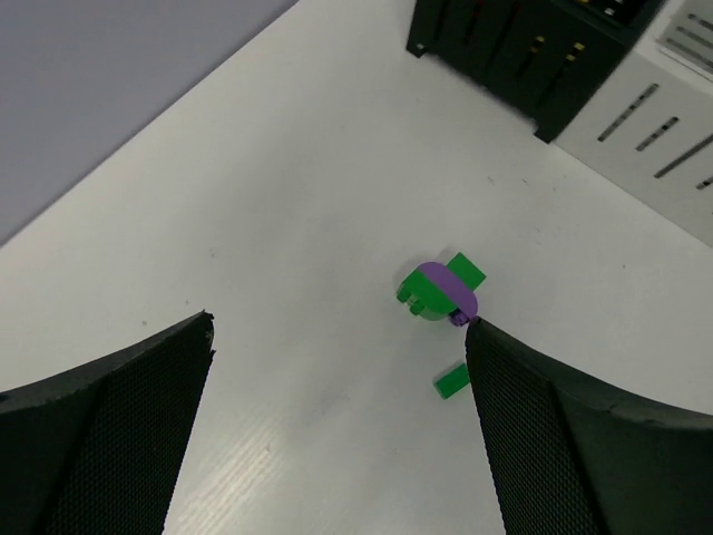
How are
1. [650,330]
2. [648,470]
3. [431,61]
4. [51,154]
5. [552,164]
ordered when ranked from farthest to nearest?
[431,61]
[552,164]
[650,330]
[51,154]
[648,470]

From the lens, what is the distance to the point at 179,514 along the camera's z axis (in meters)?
0.327

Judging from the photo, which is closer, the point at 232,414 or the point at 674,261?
the point at 232,414

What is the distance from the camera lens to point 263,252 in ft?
1.305

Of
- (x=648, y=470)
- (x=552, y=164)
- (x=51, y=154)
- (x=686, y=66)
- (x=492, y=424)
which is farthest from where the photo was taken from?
(x=552, y=164)

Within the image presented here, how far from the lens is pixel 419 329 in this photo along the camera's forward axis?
0.385 m

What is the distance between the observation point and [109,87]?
1.228 ft

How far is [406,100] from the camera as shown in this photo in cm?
46.0

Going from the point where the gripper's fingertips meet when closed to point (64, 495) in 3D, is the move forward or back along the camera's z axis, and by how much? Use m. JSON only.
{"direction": "back", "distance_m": 0.075}

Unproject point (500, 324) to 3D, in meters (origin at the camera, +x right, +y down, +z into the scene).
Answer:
(0.131, 0.049, 0.391)

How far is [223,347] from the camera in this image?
0.370m

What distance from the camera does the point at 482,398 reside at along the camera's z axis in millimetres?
127

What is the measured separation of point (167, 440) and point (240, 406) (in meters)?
0.255

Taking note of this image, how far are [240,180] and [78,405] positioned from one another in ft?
1.194

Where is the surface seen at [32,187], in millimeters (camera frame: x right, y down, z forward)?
(-279, -71, 373)

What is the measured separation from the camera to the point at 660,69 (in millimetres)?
332

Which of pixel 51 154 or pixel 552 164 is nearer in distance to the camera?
pixel 51 154

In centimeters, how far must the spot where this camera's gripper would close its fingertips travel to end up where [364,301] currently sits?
24.1

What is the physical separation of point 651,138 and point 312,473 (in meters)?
0.406

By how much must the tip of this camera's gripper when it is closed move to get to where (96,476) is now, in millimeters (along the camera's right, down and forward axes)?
(-44, 22, -66)

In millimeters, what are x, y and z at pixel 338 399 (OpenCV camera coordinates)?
(-14, 107, 362)

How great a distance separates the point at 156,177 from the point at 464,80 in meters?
0.335

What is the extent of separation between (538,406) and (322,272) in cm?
31.5

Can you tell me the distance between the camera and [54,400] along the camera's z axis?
7.5 cm

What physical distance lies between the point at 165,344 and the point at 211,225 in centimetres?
30.8

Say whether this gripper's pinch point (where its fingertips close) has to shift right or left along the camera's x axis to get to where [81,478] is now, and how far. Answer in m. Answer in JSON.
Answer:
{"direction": "left", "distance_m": 0.044}

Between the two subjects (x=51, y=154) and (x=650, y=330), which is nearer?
(x=51, y=154)
